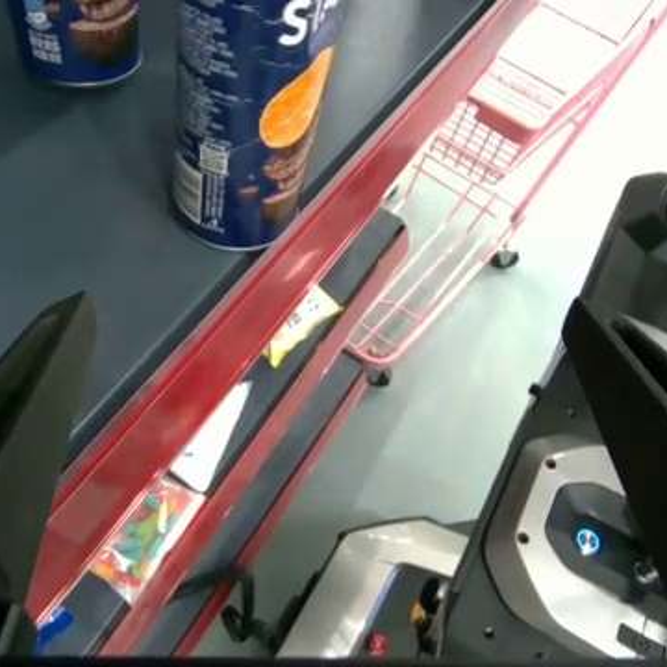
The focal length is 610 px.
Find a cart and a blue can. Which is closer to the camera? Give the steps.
Cart: at (493, 154), depth ~ 85.4 cm
Blue can: at (254, 43), depth ~ 22.2 cm
Comparison: 22.2 < 85.4
Answer: blue can
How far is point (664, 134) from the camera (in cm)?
206.2
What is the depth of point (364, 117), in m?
0.369
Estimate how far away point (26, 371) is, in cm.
10.2
